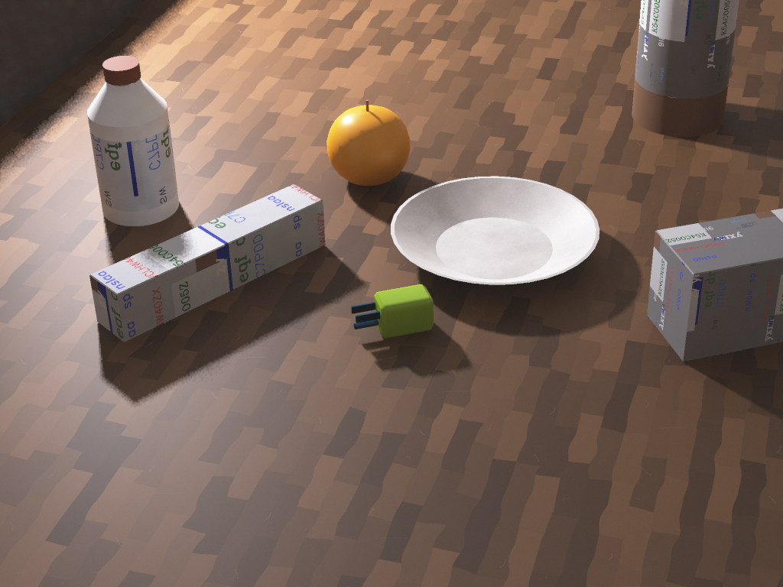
**Question:** How far is the bottle at (x=132, y=147) to the charger at (x=397, y=312)? Report lengths in cm. No need to be exact.
**Answer:** Just about 28 cm.

**Question:** Estimate, in the real 3D scene, the distance from the plate at (x=495, y=230) to the surface at (x=541, y=400). Report lengths in cm. No need to be exact.
**Answer:** About 23 cm apart.

**Question:** What is the depth value of the charger at (x=397, y=312)? Report lengths in cm. No need to be exact.
**Answer:** Looks like 104 cm.

**Question:** In this photo, does the box at (x=207, y=261) lie less than 200 cm from the point the shot was taken from? Write 1 for yes and 0 for no.
**Answer:** 1

**Question:** Straight-line distance, the surface at (x=164, y=152) to the box at (x=207, y=261)? Report lengths in cm. No need to be exact.
**Answer:** roughly 15 cm

**Question:** How far back from the lens is the bottle at (x=132, y=147)? Report lengths in cm. No need to be exact.
**Answer:** That's 116 cm.

**Question:** Does the plate at (x=495, y=230) appear closer to the camera than the surface at (x=199, y=442) in this picture? Write 1 for yes and 0 for no.
**Answer:** 0

**Question:** For the surface at (x=469, y=547) and the surface at (x=725, y=249), which is farther from the camera?
**Answer:** The surface at (x=725, y=249) is deeper.

